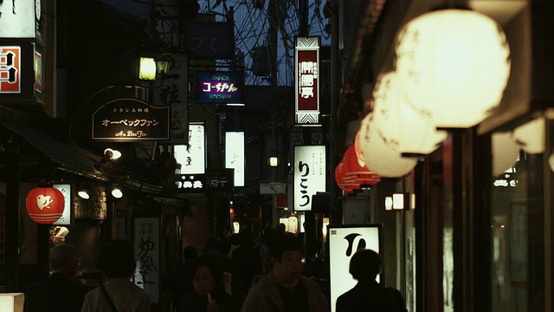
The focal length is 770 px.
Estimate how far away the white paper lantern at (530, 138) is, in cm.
654.7
